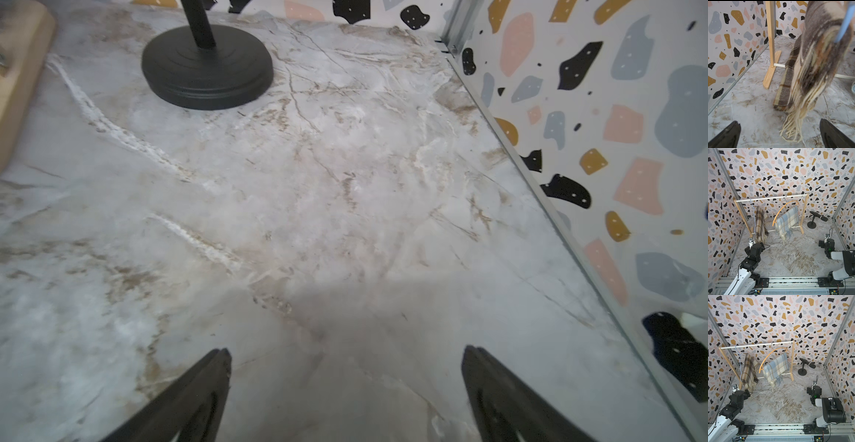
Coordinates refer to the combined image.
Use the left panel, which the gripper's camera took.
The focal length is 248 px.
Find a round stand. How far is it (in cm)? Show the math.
Position in the image: (206, 64)
Edges: (161, 33), (253, 100)
Apparent size = sqrt((253 - 161)**2 + (100 - 33)**2) = 114 px
Real size ~ 10.5 cm
Distance from the camera = focal length * real size / apparent size = 248 * 10.5 / 114 = 22.8 cm
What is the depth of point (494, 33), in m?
0.335
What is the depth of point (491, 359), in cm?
8.6
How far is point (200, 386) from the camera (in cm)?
7.7
